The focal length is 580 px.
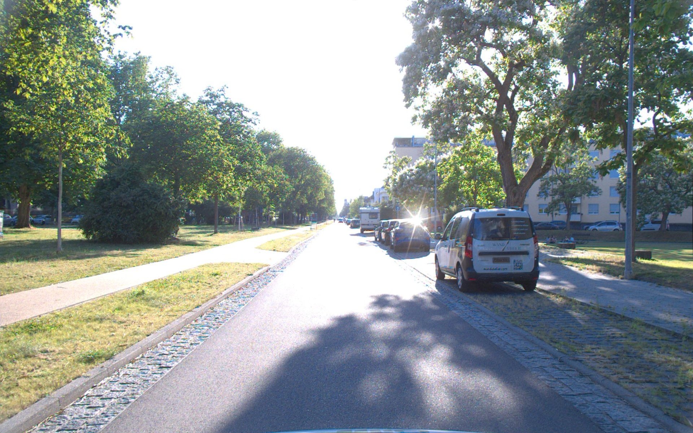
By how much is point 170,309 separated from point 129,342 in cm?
268

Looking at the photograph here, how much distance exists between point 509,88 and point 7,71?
2204 centimetres

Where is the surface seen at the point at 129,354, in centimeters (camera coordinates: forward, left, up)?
(629, 240, -146)

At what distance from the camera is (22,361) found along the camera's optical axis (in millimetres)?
5875

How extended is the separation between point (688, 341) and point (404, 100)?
2567 centimetres

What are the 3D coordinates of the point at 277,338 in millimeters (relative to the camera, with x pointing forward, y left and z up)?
(7508, 968, -1541)

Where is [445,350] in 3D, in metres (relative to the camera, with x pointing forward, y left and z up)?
(6.85, -1.10, -1.54)

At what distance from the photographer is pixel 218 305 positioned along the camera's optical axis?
10.7 m

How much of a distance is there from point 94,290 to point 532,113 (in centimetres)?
2617

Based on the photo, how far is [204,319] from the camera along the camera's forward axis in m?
9.27

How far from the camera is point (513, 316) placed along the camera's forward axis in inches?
368

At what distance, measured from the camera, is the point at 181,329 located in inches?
324

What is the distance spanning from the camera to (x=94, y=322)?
8082 mm

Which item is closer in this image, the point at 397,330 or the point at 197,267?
the point at 397,330

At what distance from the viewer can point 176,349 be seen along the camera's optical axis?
22.7 feet

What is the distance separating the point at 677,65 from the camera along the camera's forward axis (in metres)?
16.3

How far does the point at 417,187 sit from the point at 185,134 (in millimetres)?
22147

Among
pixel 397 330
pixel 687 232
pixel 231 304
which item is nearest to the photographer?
pixel 397 330

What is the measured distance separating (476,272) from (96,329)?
7677mm

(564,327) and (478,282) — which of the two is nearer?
(564,327)

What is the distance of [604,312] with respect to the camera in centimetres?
977

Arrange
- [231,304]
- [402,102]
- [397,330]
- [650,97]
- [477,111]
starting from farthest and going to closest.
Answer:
1. [402,102]
2. [477,111]
3. [650,97]
4. [231,304]
5. [397,330]

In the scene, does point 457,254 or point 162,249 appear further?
point 162,249
